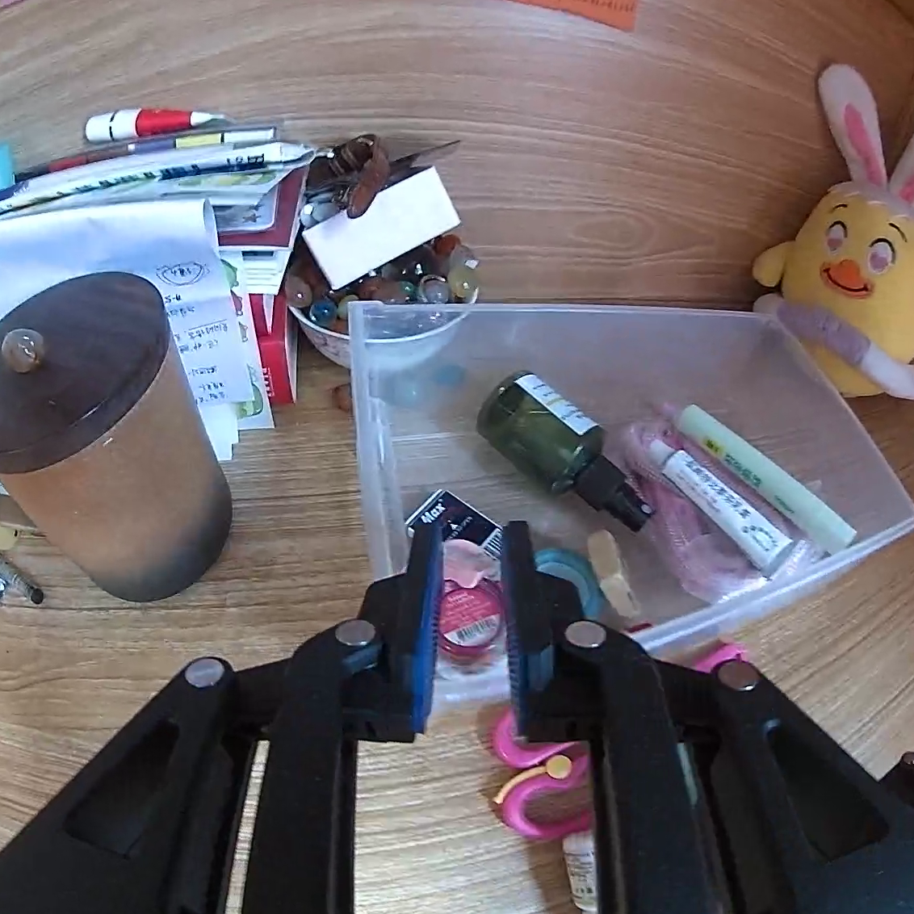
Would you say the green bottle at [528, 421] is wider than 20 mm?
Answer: Yes
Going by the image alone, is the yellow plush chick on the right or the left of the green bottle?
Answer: right
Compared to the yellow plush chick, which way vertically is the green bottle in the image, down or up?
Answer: down
